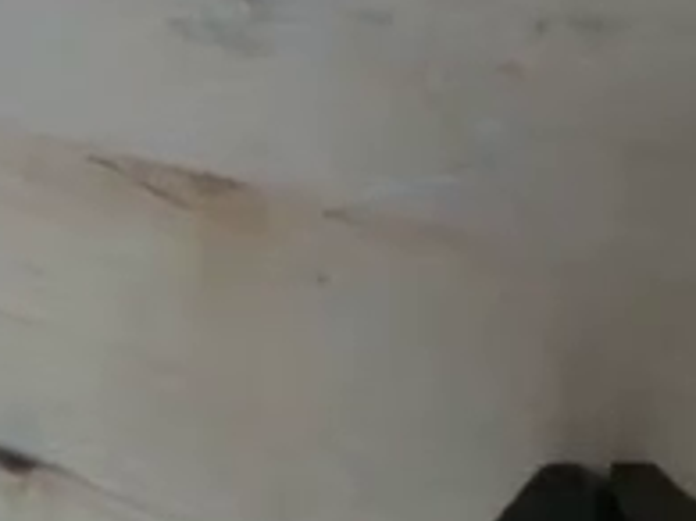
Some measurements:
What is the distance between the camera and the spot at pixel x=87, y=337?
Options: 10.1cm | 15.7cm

10.1cm

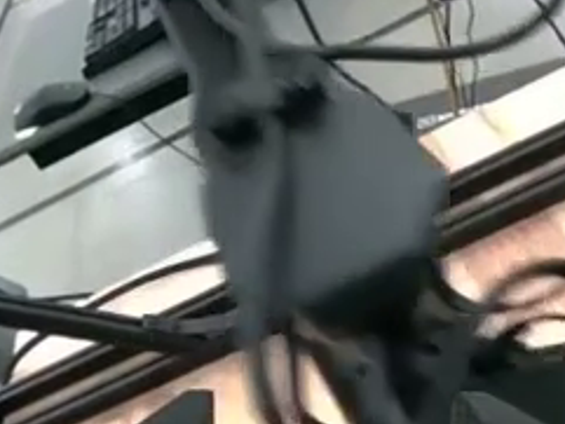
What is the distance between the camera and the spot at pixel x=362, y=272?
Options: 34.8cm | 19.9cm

19.9cm

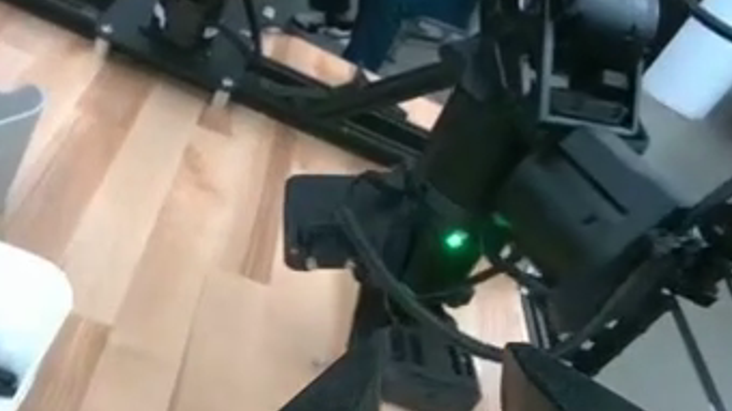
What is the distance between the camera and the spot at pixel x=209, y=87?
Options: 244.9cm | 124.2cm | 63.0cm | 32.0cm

63.0cm

